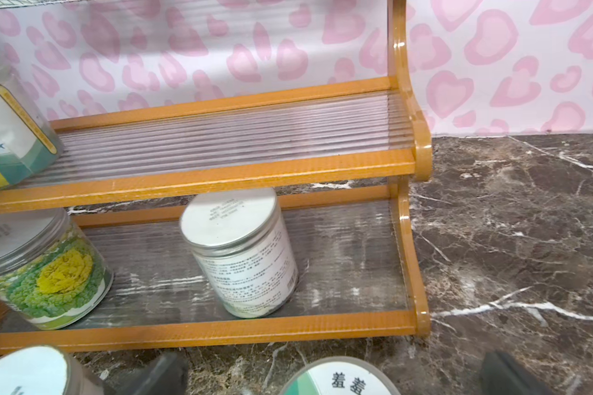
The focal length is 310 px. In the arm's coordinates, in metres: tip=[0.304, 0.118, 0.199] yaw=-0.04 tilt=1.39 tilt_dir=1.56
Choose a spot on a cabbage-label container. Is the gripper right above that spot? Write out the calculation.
Cabbage-label container: pixel (26, 254)
Spot straight below the gripper: below the image
Offset right in the image ~ -0.285 m
Offset up in the image ~ 0.144 m
Image right, in the arm's axes = (cos(yaw), sin(yaw)) = (cos(-0.04), sin(-0.04)) = (0.999, -0.040)
Image up, in the arm's axes = (-sin(yaw), cos(yaw)) = (0.040, 0.999)
Move = offset right * image right + offset up * image up = -0.285 * (0.999, -0.040) + 0.144 * (0.040, 0.999) = (-0.279, 0.155) m
New position = tip + move = (0.304, 0.118) + (-0.279, 0.155) = (0.025, 0.273) m
Length of the move = sqrt((-0.279)**2 + 0.155**2) = 0.319 m
Lined up (within 0.02 m)? 0.319 >= 0.02, so no
